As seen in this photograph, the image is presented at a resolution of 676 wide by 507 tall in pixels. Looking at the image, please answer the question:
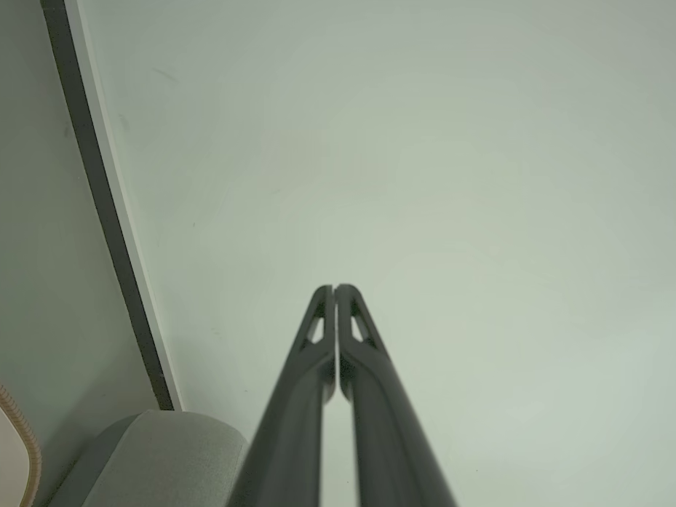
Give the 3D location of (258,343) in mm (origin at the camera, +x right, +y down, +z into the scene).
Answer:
(-194, 221, 856)

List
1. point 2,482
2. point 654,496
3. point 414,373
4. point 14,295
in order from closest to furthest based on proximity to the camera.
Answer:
point 2,482
point 14,295
point 414,373
point 654,496

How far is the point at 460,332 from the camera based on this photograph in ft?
2.76

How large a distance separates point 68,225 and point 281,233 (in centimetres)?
39.3

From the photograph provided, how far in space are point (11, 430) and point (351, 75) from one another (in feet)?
2.27

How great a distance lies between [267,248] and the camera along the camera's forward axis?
751 millimetres

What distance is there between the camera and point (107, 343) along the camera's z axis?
29.11 inches

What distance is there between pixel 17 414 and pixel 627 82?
1024mm

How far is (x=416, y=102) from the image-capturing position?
2.096ft

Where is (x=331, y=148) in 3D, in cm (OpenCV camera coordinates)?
(-1.2, -19.7, 66.9)

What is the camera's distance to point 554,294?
2.629 ft

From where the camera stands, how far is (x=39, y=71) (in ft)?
1.82

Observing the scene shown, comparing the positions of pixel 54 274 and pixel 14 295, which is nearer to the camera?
pixel 14 295

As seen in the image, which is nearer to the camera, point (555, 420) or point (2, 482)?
point (2, 482)

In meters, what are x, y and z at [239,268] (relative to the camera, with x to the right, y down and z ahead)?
(-0.216, 0.032, 0.770)

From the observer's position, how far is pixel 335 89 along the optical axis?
2.063ft

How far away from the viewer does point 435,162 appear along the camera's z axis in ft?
2.24

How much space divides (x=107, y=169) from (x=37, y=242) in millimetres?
190

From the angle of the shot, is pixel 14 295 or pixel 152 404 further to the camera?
pixel 152 404

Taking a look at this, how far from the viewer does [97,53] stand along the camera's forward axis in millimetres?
598

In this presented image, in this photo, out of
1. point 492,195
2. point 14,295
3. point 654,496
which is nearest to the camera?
point 14,295

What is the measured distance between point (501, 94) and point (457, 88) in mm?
80

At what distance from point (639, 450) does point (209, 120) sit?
1448 millimetres
